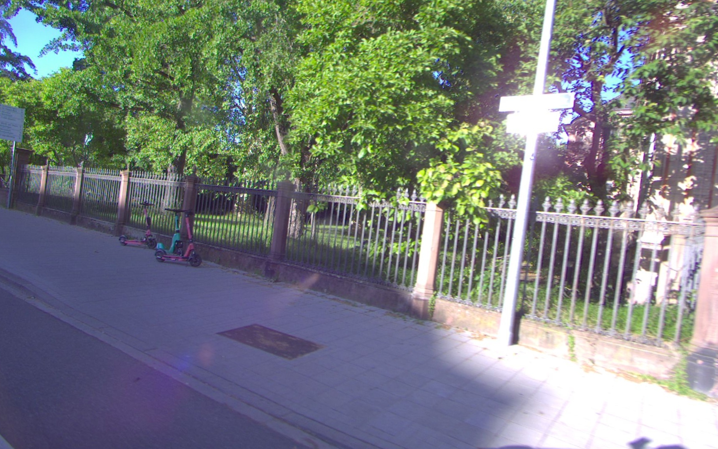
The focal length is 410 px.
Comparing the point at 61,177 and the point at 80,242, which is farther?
the point at 61,177

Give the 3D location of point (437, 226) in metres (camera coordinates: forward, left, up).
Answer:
(6.64, -1.28, -0.03)

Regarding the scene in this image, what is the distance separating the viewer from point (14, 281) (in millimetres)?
6680

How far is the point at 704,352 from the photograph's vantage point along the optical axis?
4390mm

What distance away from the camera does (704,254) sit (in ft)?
17.4

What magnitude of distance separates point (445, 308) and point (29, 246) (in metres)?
9.79

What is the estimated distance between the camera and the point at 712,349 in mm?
4351

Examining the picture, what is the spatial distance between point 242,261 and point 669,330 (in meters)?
8.08

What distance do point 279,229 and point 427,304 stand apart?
381cm

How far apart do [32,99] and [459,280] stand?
23.8 m

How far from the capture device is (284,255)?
8.97 metres

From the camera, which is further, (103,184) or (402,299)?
(103,184)

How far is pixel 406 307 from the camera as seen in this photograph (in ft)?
22.4

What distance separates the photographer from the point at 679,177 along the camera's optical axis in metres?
8.63

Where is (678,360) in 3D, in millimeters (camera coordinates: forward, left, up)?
(4577, -3697, -1515)

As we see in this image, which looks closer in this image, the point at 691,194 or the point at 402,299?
the point at 402,299

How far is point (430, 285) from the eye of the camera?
6610 mm

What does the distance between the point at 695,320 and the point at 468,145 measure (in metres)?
3.86

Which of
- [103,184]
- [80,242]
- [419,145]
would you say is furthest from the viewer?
[103,184]

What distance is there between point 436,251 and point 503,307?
1315 mm

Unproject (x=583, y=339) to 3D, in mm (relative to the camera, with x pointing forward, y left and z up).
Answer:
(5216, -2931, -1436)

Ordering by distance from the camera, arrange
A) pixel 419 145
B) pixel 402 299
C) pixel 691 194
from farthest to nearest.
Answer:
pixel 691 194 > pixel 402 299 > pixel 419 145

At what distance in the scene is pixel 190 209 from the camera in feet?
36.6
